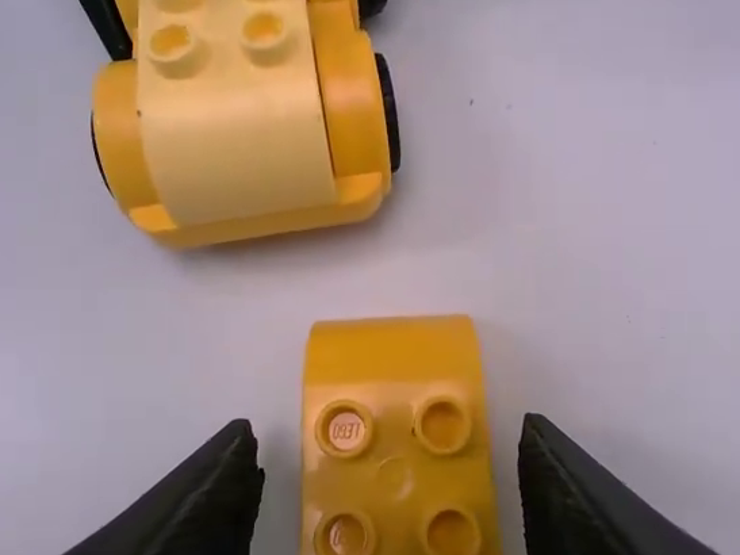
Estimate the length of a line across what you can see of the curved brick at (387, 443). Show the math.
True size ~ 3.1 cm
Edge pixels: (302, 443), (489, 443)
Size in pixels = 489 - 302 = 187 px
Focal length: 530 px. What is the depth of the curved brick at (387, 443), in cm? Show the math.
Depth = focal length * true size / size in pixels = 530 * 3.1 / 187 = 8.8 cm
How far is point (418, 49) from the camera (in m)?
0.145
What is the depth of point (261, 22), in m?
0.099
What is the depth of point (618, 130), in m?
0.133
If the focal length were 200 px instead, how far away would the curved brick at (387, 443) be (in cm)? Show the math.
Depth = focal length * true size / size in pixels = 200 * 3.1 / 187 = 3.3 cm
